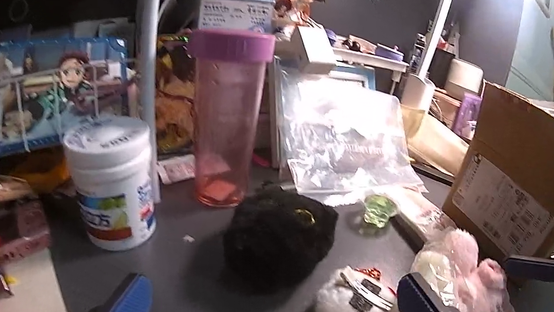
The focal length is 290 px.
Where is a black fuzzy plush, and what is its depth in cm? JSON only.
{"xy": [277, 244], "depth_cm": 19.5}
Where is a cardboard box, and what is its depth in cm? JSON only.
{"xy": [524, 172], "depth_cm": 21.9}
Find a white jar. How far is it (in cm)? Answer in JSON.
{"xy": [112, 184], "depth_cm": 18.6}
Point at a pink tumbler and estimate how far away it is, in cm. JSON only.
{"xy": [226, 120], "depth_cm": 24.4}
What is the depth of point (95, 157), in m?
0.169
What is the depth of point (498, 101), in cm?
23.1
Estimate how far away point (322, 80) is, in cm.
36.1
